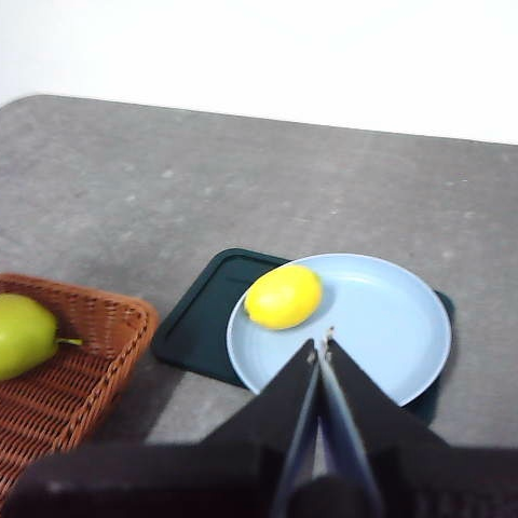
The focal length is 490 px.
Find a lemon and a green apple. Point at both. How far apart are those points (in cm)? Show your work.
Lemon: at (282, 299), depth ≈ 43.6 cm
Green apple: at (13, 329), depth ≈ 39.9 cm
Offset in the image plane ≈ 21.7 cm
Depth offset = 43.6 - 39.9 = 3.7 cm
Straight-line distance = √(offset in the image plane² + depth offset²) = √(21.7² + 3.7²) = 22.0 cm
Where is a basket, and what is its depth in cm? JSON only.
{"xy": [37, 414], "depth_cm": 40.4}
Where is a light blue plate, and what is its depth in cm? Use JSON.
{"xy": [387, 317], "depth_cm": 47.2}
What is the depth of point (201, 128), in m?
0.81
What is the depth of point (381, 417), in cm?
8.8
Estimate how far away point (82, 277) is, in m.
0.55
